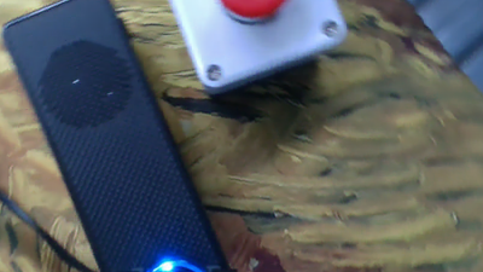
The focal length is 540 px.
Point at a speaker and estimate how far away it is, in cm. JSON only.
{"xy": [127, 179], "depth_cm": 26.7}
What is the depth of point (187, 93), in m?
0.319
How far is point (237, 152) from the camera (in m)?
0.316
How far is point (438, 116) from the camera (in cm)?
31.0
